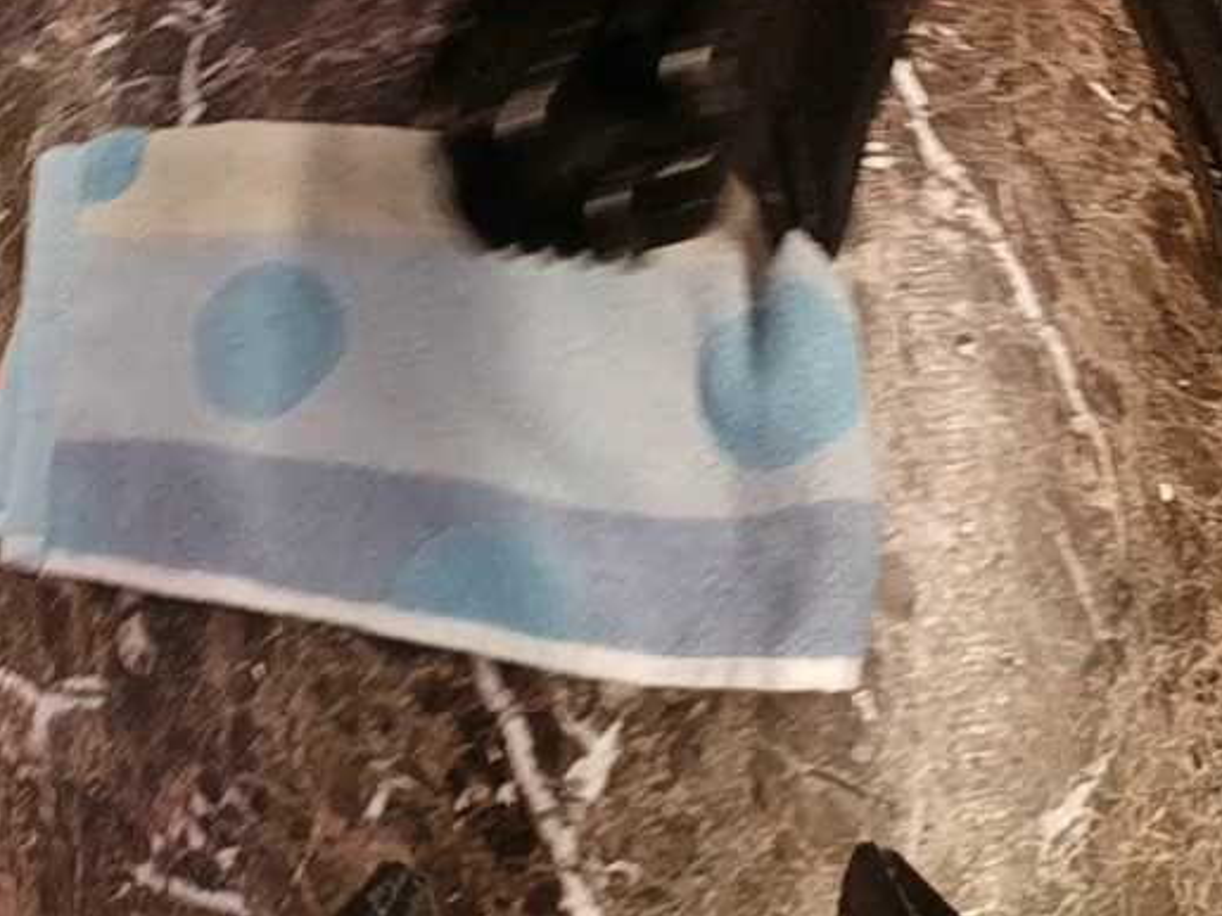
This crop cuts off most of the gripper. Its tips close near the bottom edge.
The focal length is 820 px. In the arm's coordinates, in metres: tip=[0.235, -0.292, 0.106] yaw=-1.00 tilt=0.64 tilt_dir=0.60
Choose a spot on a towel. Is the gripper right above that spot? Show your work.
Towel: pixel (281, 399)
Going straight down, the gripper lands at: (650, 781)
Error right in the image ≈ -0.094 m
Error up in the image ≈ 0.095 m
Image right, in the arm's axes = (cos(yaw), sin(yaw)) = (cos(-1.00), sin(-1.00)) = (0.540, -0.841)
Image up, in the arm's axes = (-sin(yaw), cos(yaw)) = (0.841, 0.540)
Move = error right × image right + error up × image up = -0.094 × (0.540, -0.841) + 0.095 × (0.841, 0.540) = (0.029, 0.130) m
Goal = tip + move = (0.235, -0.292) + (0.029, 0.130) = (0.264, -0.162) m
Length of the move = √(0.029² + 0.130²) = 0.133 m
Lined up (within 0.02 m)? 0.133 ≥ 0.02, so no
